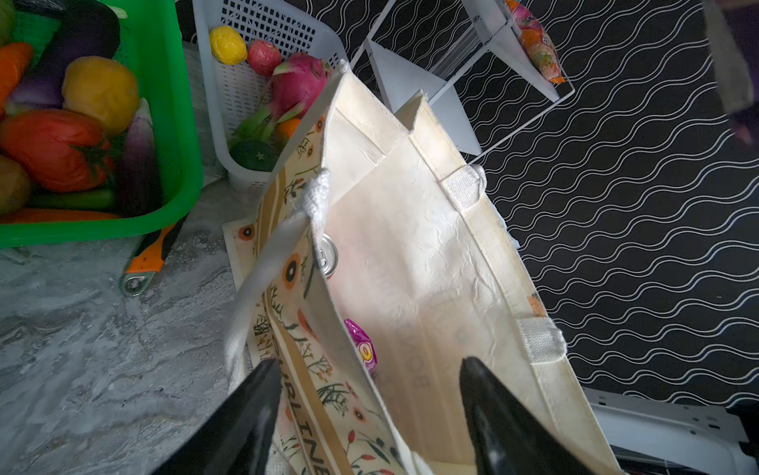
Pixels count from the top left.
to line up with the tomato at (x=67, y=142), should the gripper go left or right?
left

Relative to the yellow vegetable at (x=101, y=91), is the gripper positioned on the left or the right in this image?
right

robot gripper, avoid the tomato at (x=67, y=142): which vertical image direction?
down

